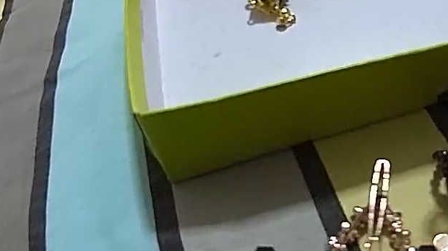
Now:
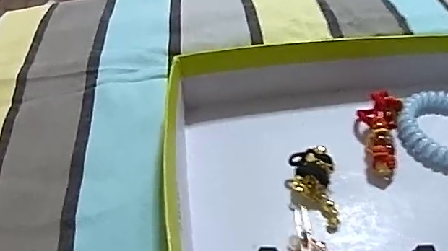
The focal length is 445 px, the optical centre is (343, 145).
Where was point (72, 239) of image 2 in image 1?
[54, 90]
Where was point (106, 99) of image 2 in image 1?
out of view
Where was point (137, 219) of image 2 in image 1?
[111, 60]
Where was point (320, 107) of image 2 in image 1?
out of view
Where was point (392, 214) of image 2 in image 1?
[348, 14]
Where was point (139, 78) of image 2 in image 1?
out of view
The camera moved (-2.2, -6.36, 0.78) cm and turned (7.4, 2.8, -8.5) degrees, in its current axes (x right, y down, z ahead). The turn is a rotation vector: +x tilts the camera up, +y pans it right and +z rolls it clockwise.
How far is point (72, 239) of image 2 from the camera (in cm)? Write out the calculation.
In image 1: (54, 90)
Lens distortion: too large to triangulate
Depth ≈ 16.1 cm
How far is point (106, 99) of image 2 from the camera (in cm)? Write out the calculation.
In image 1: out of view, so can't triangulate
Depth ≈ 22.0 cm
